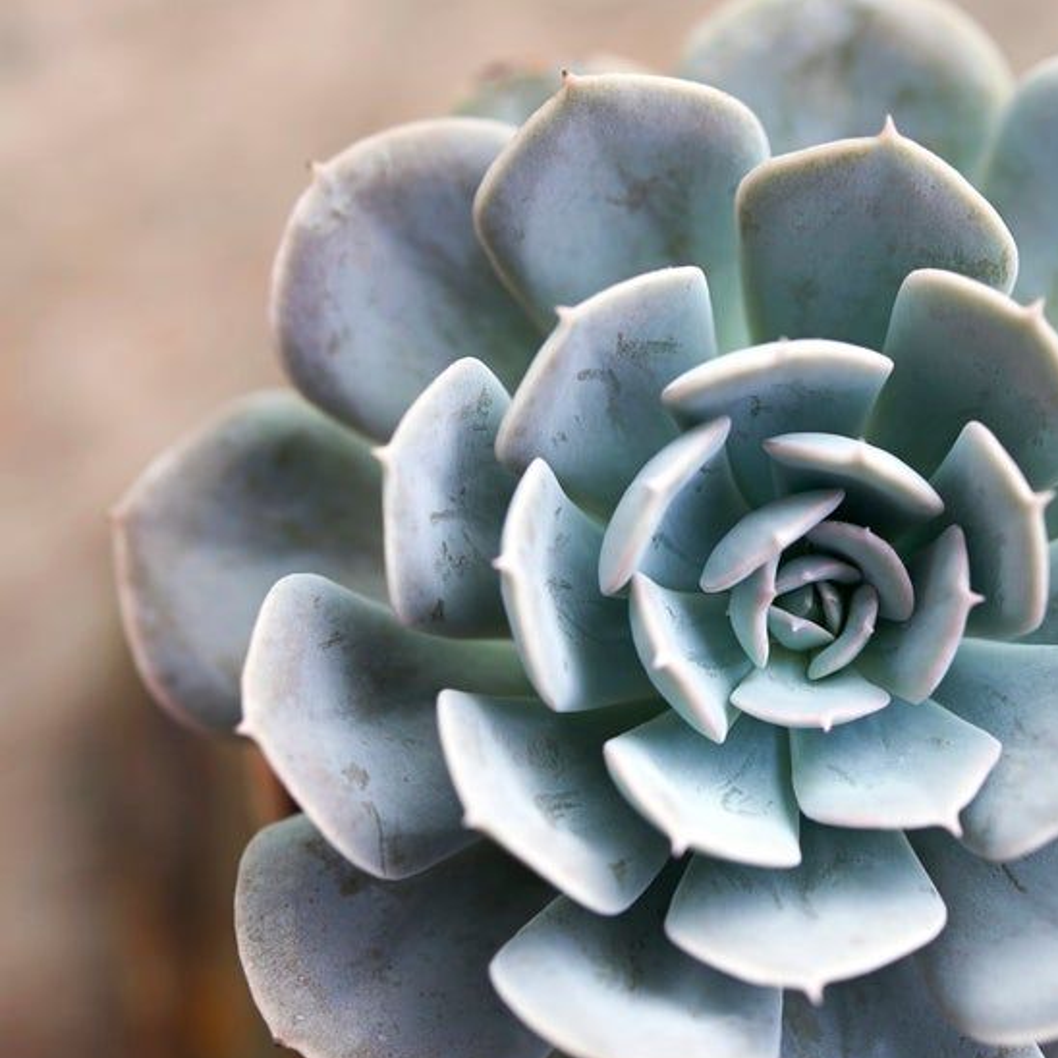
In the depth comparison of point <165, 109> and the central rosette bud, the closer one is the central rosette bud.
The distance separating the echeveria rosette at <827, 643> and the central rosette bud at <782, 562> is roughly 0.8 cm.
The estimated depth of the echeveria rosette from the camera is 30.4 cm.
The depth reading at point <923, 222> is 29.9 cm.
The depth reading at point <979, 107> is 32.7 cm.
